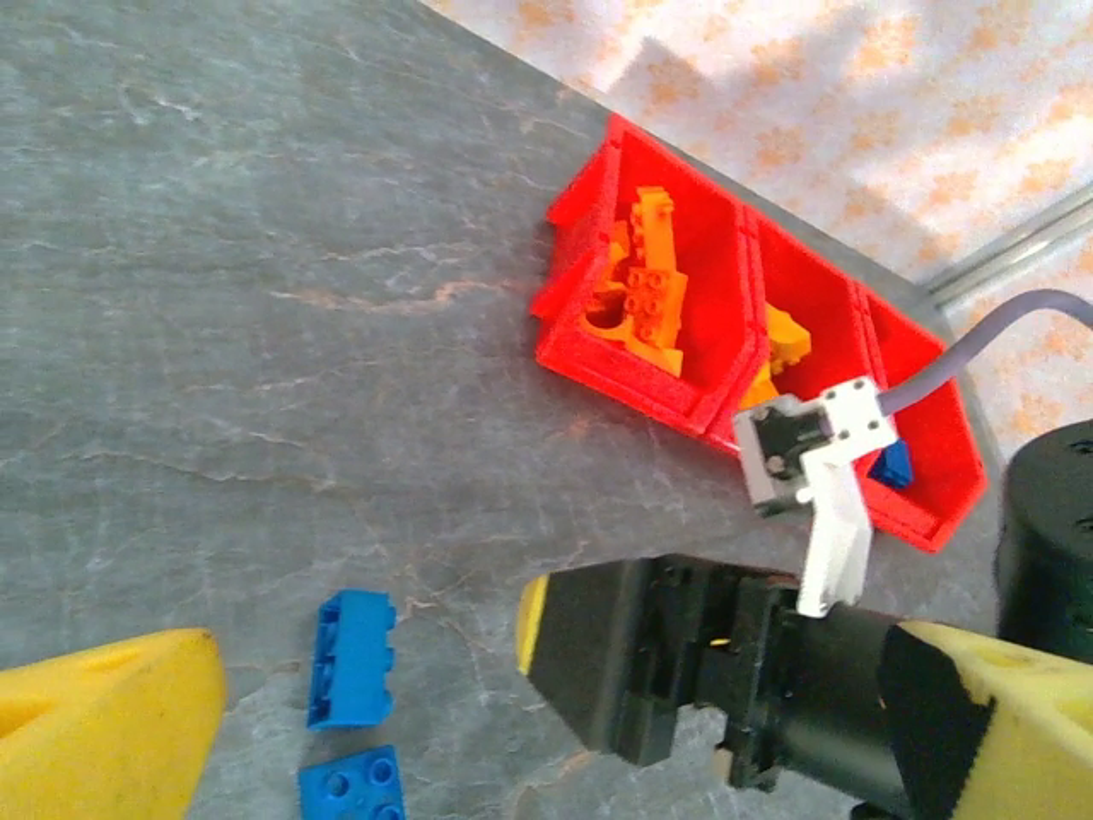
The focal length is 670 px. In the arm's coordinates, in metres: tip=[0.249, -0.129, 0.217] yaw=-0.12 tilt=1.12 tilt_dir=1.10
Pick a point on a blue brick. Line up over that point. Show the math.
Blue brick: at (350, 696)
Where the gripper would land: (229, 762)
Gap right in the picture ~ 0.032 m
Gap up in the picture ~ 0.021 m
Picture right, in the arm's axes = (cos(yaw), sin(yaw)) = (cos(-0.12), sin(-0.12)) = (0.993, -0.120)
Picture up, in the arm's axes = (-sin(yaw), cos(yaw)) = (0.120, 0.993)
Move = gap right * picture right + gap up * picture up = 0.032 * (0.993, -0.120) + 0.021 * (0.120, 0.993) = (0.034, 0.017) m
Goal = tip + move = (0.249, -0.129) + (0.034, 0.017) = (0.283, -0.112) m
Length of the move = sqrt(0.034**2 + 0.017**2) = 0.038 m
Already lined up (within 0.02 m)? 0.038 >= 0.02, so no
